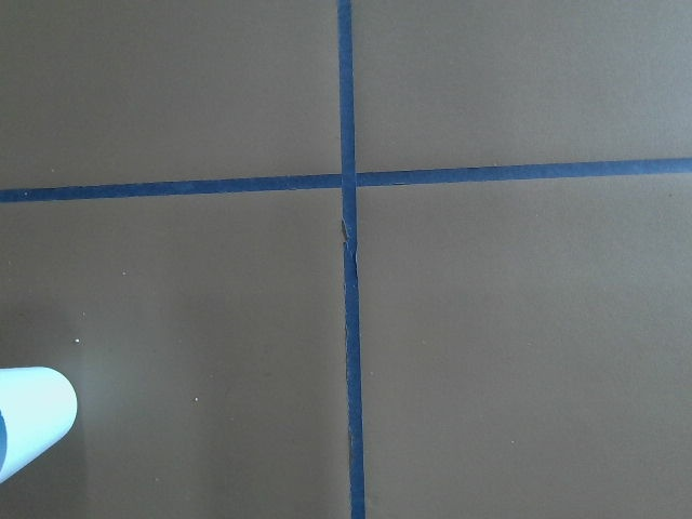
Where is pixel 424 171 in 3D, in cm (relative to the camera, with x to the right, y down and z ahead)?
(5.5, -6.2, 36.0)

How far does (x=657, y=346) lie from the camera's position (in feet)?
1.14

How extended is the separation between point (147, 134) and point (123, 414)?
0.685 ft

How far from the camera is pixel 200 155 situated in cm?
37.1

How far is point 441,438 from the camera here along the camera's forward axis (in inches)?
13.95

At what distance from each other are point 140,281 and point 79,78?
16.1 centimetres

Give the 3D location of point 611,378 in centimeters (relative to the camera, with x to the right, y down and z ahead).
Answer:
(18.4, 8.5, 34.8)

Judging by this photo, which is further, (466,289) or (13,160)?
(13,160)

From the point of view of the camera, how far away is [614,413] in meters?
0.35

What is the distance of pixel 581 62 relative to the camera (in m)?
0.35

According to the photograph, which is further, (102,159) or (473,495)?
(102,159)

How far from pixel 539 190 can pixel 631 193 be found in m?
0.06

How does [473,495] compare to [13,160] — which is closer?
[473,495]

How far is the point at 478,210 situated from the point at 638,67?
0.496 feet

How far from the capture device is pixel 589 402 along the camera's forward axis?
0.35 metres

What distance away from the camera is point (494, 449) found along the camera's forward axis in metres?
0.35

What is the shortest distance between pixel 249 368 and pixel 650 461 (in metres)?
0.29

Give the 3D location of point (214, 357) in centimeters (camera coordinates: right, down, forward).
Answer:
(-9.7, 7.3, 36.6)

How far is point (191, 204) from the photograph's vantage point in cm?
37.0

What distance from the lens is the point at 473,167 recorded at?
35.8 cm

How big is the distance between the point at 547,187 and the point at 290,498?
0.948 ft
